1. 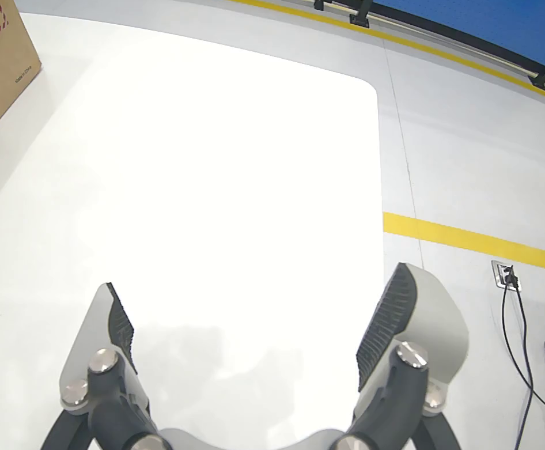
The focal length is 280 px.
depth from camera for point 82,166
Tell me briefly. Around 284mm.
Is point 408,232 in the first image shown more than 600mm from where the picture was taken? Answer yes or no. yes
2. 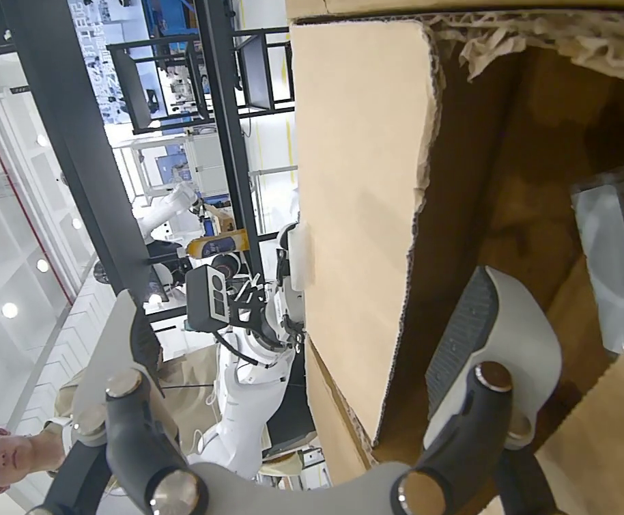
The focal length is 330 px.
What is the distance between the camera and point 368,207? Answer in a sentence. The depth is 137mm.
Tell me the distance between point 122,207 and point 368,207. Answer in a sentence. They're about 873mm apart.
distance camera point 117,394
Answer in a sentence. Its depth is about 75mm.
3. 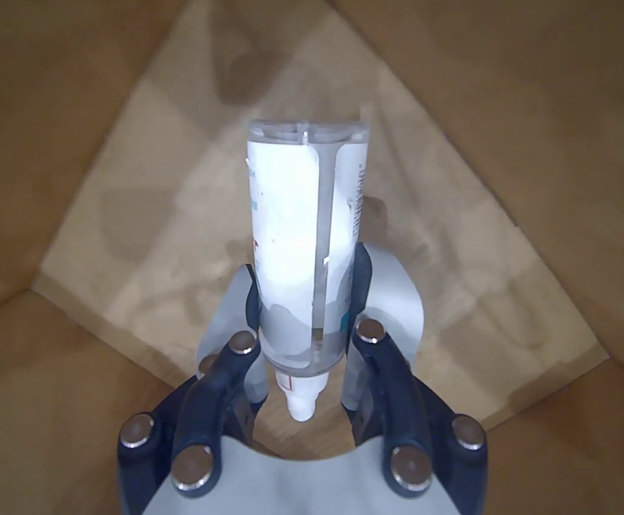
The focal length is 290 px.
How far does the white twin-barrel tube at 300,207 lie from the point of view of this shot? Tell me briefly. About 84mm from the camera.
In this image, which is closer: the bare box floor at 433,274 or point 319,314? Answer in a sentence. That would be point 319,314.
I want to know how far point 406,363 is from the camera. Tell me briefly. Around 80mm.
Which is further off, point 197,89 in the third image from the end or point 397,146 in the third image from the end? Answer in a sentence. It's point 397,146 in the third image from the end.
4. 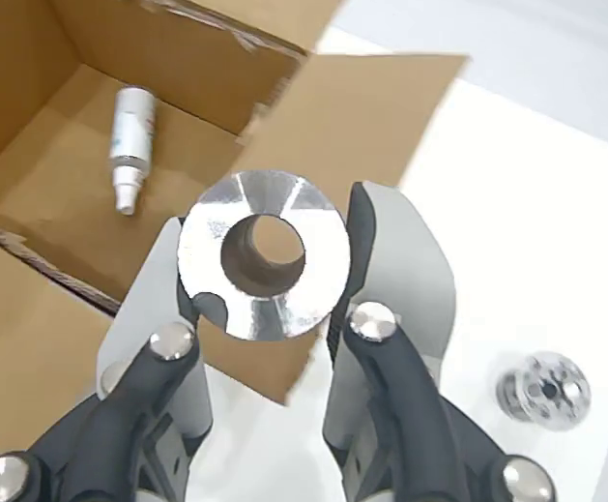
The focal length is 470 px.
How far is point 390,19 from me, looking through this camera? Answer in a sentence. The depth is 1396mm.
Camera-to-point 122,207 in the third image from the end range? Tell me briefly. Close to 836mm.
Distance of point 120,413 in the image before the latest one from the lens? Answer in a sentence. It's 164mm away.
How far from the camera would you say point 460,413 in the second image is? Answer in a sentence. I'd say 69mm.
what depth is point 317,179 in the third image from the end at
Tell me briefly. 185mm.
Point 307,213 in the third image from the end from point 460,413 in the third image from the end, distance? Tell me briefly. Around 171mm, point to point.
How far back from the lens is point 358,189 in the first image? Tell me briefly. Looks like 327mm.
